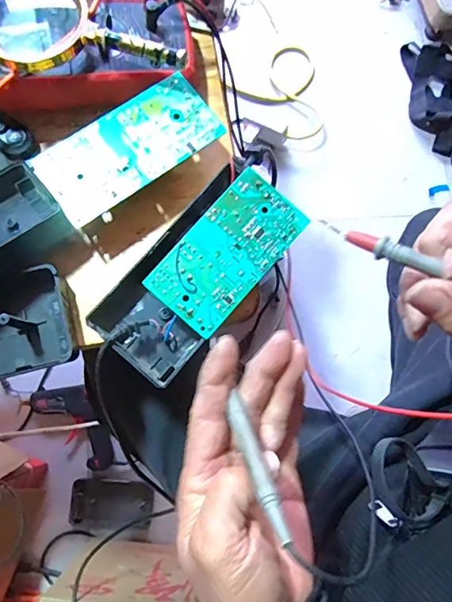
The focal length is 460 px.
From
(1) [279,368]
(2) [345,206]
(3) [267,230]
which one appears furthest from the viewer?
(2) [345,206]

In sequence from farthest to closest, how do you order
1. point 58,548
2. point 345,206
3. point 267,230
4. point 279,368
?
point 345,206 → point 58,548 → point 267,230 → point 279,368

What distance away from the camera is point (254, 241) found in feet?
1.185

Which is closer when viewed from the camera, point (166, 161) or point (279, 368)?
point (279, 368)

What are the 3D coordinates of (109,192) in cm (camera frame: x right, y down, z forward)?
(-9.4, -8.8, 36.9)

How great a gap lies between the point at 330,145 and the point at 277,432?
861mm

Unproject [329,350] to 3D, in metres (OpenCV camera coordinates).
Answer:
(0.200, 0.096, 0.884)

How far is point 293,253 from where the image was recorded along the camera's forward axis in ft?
2.932

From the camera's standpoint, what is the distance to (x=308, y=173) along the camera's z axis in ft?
3.294

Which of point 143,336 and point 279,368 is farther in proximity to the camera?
point 143,336

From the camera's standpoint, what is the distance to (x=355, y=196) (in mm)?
1010

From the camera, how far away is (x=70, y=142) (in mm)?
374

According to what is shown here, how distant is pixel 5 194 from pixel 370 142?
83.8 cm

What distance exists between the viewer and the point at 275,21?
104.1cm

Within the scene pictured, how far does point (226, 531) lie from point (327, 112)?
0.959 meters

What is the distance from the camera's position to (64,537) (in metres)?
0.852

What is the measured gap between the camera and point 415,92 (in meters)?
1.015

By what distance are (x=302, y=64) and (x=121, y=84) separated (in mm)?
761

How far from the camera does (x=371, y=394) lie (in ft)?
2.852

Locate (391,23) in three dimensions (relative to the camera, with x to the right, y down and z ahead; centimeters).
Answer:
(37.9, -63.7, 104.5)

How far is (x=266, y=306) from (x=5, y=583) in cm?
65.9

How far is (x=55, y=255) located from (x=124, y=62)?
174 mm

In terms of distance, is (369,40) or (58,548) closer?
(58,548)
